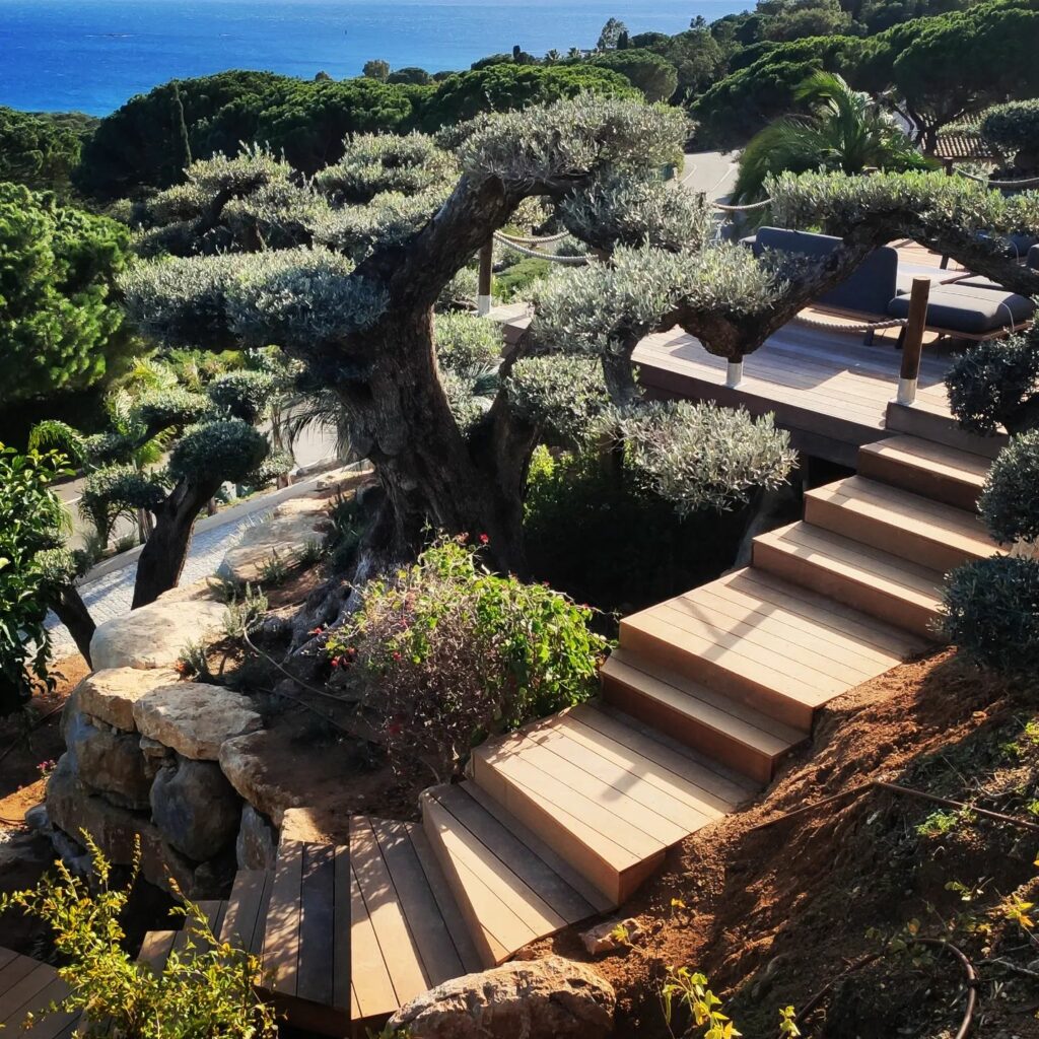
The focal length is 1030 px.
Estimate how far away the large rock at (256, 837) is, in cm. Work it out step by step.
Opposite edges: (249, 804), (249, 870)
True size ≈ 39.5 cm
Size in the image = 870 - 804 = 66 px
Distance from the camera = focal length × true size / size in the image = 1030 × 39.5 / 66 = 616.4 cm
